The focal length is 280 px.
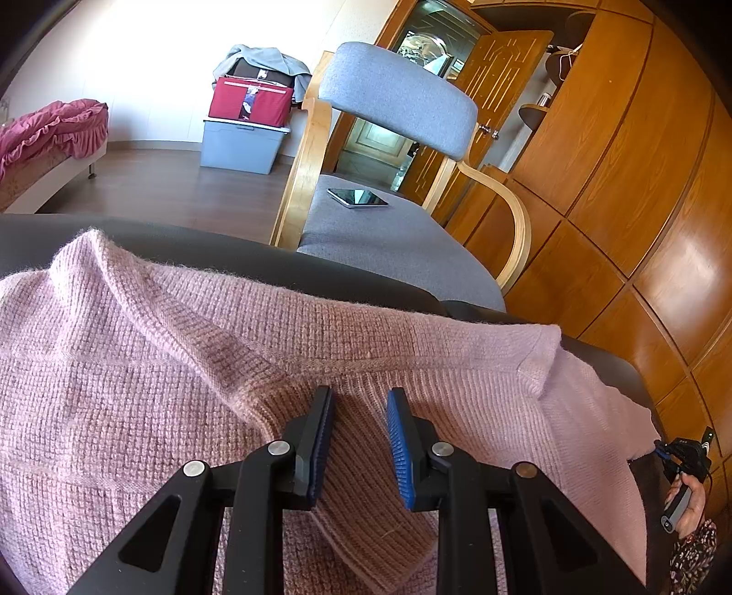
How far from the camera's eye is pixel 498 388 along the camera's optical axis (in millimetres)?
167

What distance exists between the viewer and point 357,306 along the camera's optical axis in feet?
0.510

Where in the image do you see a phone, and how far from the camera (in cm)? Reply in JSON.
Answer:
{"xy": [357, 198], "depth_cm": 60.4}

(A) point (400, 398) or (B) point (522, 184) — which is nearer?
(A) point (400, 398)

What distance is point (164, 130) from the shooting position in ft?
4.537

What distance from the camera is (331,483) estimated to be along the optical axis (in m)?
0.092

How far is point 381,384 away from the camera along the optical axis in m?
0.135

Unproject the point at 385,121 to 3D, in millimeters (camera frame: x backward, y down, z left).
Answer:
(-609, -525, -65)

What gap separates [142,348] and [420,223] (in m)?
0.665

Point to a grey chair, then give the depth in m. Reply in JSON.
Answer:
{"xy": [394, 238], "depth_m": 0.535}

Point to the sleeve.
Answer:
(595, 412)

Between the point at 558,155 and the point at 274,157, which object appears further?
the point at 274,157

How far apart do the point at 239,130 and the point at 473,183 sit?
4.775ft

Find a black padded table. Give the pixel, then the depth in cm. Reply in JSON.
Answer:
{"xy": [275, 265], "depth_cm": 19.4}

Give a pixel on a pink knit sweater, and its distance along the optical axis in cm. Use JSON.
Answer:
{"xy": [160, 389], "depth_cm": 9.4}

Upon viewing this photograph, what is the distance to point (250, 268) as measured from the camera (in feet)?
0.597

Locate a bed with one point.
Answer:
(46, 132)

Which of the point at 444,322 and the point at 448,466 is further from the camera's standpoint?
the point at 444,322

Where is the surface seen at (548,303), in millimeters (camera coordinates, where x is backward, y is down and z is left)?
(-925, -62, -736)

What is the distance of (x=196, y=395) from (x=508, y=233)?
4.355 feet

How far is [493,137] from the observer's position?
4.619 feet

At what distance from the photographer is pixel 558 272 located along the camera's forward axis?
34.66 inches

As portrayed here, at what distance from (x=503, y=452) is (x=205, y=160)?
2.081 meters
